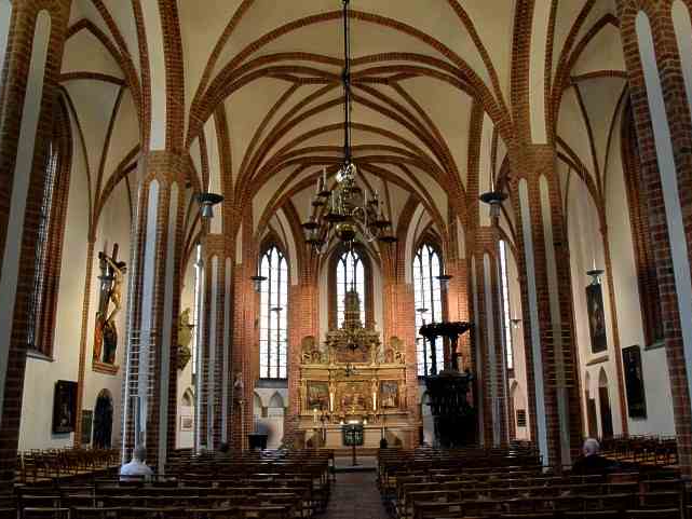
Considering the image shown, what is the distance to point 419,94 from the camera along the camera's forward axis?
20077 mm

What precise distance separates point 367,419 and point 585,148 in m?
15.5

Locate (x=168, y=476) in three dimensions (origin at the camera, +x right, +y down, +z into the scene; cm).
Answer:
(-271, 333, 971)

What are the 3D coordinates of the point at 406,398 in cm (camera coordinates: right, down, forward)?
(288, 663, 3001)

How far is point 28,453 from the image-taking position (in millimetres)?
15852

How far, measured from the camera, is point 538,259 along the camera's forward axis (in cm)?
1299

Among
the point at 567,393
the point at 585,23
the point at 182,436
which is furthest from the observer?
the point at 182,436

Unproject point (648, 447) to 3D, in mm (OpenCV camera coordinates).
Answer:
(7279, 4523, 15082)

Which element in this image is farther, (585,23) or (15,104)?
(585,23)

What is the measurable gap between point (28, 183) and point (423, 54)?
42.3 ft

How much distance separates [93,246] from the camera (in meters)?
21.4

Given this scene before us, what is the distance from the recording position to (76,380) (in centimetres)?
2000

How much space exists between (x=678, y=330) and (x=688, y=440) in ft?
3.63

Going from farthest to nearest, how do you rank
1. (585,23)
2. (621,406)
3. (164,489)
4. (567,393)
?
(621,406), (585,23), (567,393), (164,489)

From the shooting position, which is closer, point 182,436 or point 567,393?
point 567,393

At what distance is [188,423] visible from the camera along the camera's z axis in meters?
29.3

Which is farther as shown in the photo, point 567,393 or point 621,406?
point 621,406

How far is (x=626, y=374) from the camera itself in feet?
63.8

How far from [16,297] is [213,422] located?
1375cm

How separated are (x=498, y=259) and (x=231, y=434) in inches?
411

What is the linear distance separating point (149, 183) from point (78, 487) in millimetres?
8321

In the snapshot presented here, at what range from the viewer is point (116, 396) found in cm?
2349

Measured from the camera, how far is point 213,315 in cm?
2053
